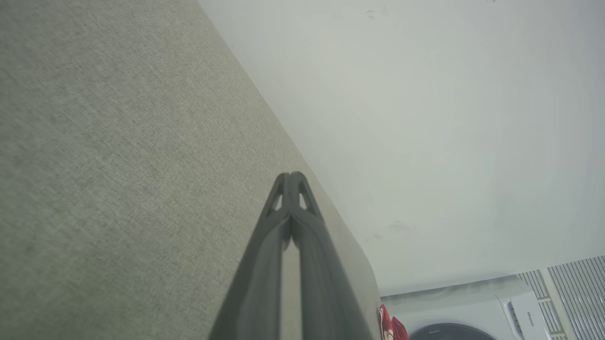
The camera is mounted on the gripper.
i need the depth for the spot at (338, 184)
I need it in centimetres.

~78.7 centimetres.

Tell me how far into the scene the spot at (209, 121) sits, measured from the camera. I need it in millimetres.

~249 millimetres.

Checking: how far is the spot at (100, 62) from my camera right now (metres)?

~0.165 metres.

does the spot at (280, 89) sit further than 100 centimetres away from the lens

Nope.

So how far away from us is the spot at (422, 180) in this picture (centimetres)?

~74.8 centimetres.

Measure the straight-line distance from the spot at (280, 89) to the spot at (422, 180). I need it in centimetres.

~53.3 centimetres.

